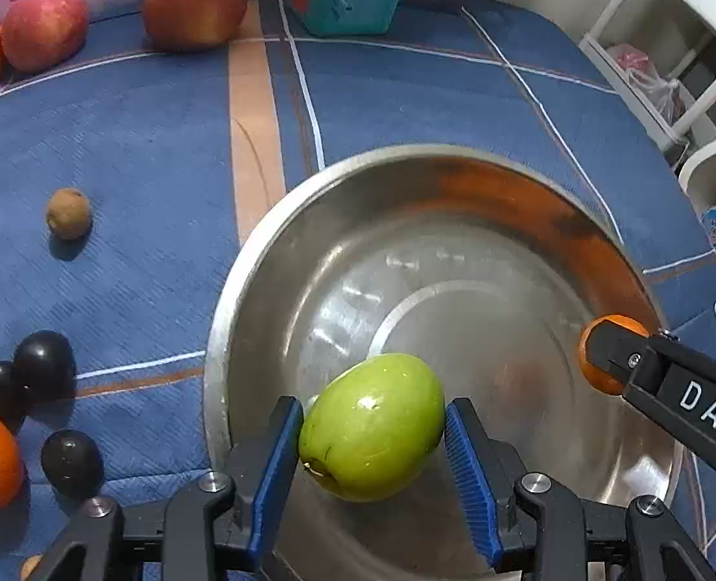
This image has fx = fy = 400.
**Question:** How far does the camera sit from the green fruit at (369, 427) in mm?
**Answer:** 102 mm

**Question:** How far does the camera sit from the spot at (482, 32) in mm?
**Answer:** 328 mm

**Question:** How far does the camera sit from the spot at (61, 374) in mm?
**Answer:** 123 mm

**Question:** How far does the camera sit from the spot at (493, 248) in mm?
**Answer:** 206 mm

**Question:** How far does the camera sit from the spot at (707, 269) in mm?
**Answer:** 271 mm

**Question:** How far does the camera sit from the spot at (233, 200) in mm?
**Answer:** 181 mm

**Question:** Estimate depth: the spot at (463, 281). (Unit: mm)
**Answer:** 196 mm

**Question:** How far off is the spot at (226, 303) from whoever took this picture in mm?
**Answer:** 133 mm

